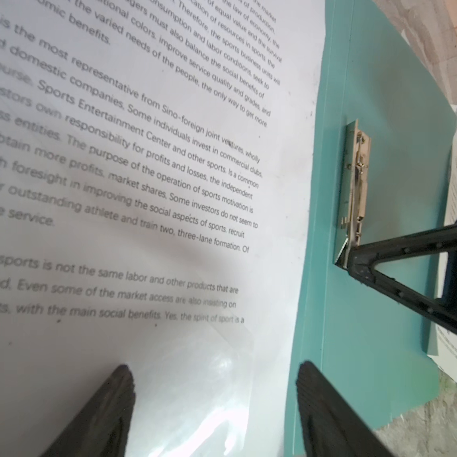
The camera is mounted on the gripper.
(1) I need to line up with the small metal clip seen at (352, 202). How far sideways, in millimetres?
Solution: Right by 97 millimetres
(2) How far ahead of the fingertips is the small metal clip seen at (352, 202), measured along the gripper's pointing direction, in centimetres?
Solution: Around 10.9 centimetres
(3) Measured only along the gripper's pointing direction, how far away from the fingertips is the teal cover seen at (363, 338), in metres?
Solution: Around 0.080 metres
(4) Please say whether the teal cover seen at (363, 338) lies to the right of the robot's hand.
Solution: Yes
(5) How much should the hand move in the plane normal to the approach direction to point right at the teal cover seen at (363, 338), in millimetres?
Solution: Right by 113 millimetres / down by 73 millimetres
